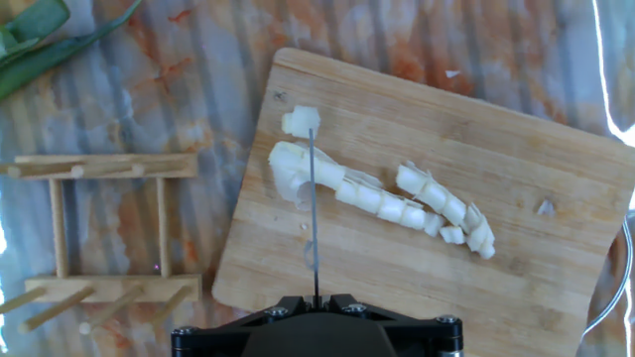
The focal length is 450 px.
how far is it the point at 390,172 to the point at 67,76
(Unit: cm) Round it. 30 cm.
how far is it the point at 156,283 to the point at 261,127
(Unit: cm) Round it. 17 cm.
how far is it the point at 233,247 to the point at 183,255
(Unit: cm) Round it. 5 cm.
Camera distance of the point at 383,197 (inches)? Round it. 15 in.
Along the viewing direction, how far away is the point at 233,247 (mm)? 402 mm.
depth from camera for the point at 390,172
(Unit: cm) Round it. 40 cm.
